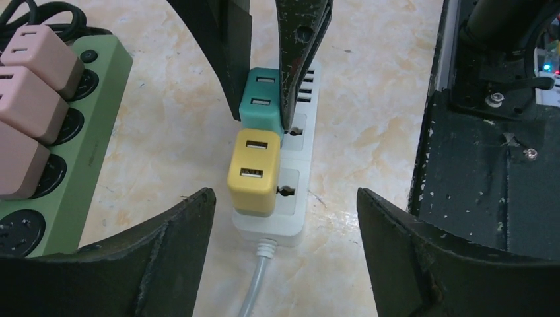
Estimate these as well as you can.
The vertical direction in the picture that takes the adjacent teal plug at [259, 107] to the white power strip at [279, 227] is down.
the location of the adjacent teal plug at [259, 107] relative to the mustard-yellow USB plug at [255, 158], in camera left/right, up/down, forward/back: 1 mm right, 31 mm up and 17 mm forward
